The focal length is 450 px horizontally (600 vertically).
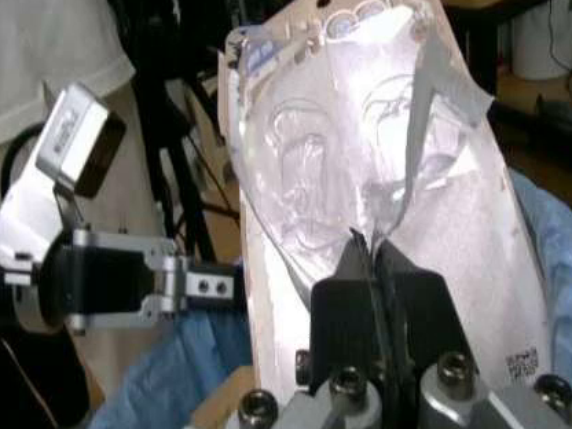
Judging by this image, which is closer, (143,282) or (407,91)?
(407,91)

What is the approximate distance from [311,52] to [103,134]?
0.386 feet

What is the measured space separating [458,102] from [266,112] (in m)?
0.082

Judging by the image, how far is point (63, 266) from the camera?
24.1cm

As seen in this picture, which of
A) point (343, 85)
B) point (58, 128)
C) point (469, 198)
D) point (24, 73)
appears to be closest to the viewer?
point (469, 198)

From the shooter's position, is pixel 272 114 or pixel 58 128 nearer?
pixel 272 114

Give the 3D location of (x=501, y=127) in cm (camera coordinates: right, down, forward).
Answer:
(105.2, -32.1, 210.7)

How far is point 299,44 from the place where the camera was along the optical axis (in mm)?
211

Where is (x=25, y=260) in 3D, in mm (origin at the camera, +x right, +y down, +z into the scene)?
(-136, 18, 243)

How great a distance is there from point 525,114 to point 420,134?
77.94 inches

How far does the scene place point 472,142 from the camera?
0.557 ft

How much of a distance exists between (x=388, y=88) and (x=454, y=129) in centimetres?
3.0

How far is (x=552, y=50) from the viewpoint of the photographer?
7.373ft

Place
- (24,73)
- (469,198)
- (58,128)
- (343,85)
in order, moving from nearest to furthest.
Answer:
1. (469,198)
2. (343,85)
3. (58,128)
4. (24,73)

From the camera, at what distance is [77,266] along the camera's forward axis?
238 mm

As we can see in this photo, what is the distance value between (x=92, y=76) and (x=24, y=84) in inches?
3.39

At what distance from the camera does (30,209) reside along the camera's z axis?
0.246 metres

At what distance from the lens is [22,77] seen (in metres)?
0.627

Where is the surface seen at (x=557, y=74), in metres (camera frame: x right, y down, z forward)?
(1.464, -0.566, 2.307)

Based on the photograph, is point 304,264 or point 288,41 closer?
point 304,264

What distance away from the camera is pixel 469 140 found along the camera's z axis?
0.559 feet

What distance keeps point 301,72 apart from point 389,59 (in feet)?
0.130

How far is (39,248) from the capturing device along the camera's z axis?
24.2 cm
